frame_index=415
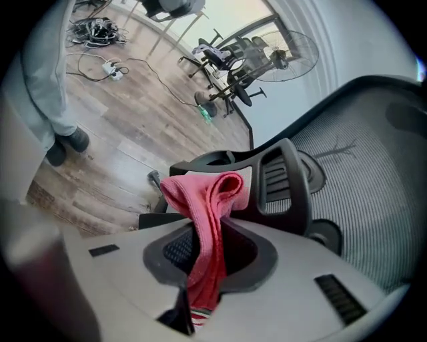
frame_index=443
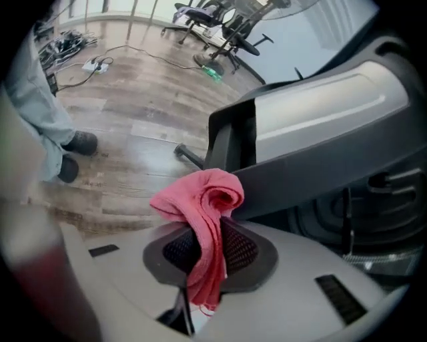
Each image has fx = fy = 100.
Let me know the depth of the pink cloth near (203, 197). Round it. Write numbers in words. Ten centimetres
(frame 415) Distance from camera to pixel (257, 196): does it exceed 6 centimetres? Yes
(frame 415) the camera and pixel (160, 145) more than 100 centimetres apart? No
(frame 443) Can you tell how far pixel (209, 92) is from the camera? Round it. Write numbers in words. Seventy-eight centimetres
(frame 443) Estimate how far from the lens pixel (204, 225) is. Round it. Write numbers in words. Eight centimetres
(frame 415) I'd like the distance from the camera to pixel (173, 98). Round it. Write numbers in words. Eighty-seven centimetres
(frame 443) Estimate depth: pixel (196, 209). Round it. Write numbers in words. Nine centimetres
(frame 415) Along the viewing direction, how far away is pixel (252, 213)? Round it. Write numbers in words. Nine centimetres
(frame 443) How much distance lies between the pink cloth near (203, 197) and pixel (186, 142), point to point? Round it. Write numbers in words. Fifty-six centimetres
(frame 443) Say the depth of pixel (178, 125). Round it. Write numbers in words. Fifty-nine centimetres
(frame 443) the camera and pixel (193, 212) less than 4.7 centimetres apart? No
